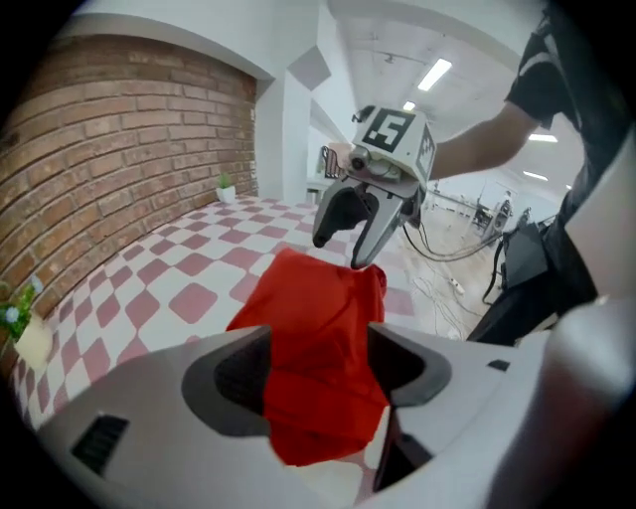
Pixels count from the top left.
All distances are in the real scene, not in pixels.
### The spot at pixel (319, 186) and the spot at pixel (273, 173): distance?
About 54.7 cm apart.

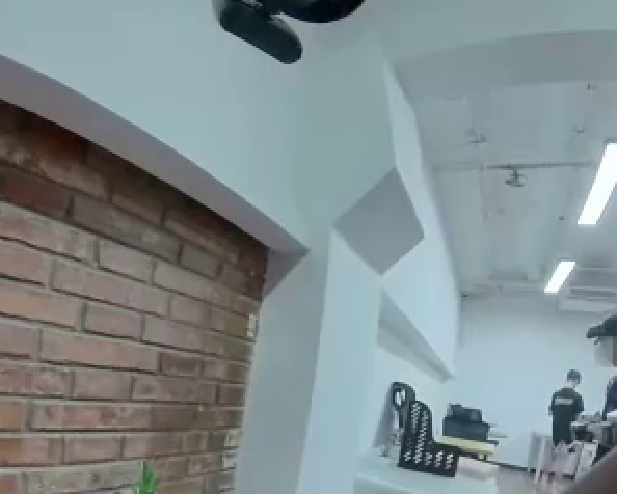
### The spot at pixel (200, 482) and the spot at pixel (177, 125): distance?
About 76.5 cm apart.

